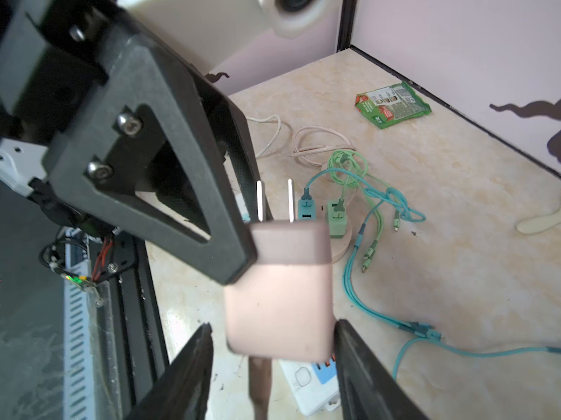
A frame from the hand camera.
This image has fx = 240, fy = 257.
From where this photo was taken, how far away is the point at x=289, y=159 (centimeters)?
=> ~50.2 centimeters
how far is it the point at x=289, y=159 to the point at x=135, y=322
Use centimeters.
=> ~38.0 centimeters
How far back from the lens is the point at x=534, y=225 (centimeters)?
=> ~38.8 centimeters
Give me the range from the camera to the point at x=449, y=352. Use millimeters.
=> ~315 millimeters
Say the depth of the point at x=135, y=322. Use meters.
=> ~0.352 meters
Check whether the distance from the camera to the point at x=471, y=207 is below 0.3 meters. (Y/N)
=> N
